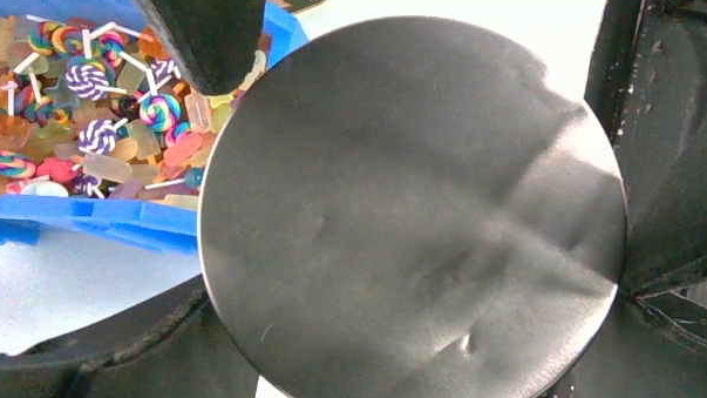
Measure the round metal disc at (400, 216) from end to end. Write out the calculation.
Real size ≈ 7.9 cm
Edges: (266, 78), (556, 377)
Size in the image = √((556 - 266)² + (377 - 78)²) = 417 px
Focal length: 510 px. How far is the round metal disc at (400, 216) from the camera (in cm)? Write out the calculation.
Distance from the camera = focal length × real size / size in the image = 510 × 7.9 / 417 = 9.7 cm
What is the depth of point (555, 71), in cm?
10.4
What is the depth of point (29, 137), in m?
0.324
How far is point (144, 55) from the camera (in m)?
0.329
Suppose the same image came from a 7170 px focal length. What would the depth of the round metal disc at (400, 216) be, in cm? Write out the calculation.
Distance from the camera = focal length × real size / size in the image = 7170 × 7.9 / 417 = 135.8 cm
